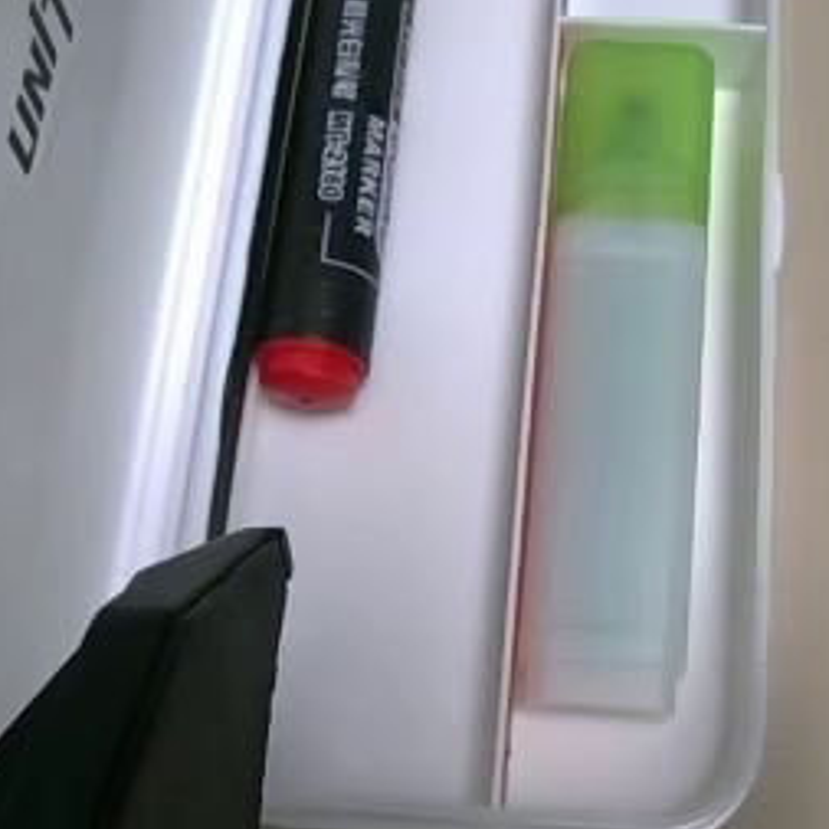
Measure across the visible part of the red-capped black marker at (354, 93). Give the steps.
Actual size ~ 1.6 cm
Edge pixels: (299, 87), (396, 99)
Apparent size = sqrt((396 - 299)**2 + (99 - 87)**2) = 98 px
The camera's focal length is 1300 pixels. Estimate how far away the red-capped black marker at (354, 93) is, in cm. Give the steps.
Depth = focal length * actual size / apparent size = 1300 * 1.6 / 98 = 21.2 cm
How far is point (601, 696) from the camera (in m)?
0.19
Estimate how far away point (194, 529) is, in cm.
18.9
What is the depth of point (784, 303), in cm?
21.7
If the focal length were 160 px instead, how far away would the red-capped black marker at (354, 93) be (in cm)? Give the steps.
Depth = focal length * actual size / apparent size = 160 * 1.6 / 98 = 2.6 cm
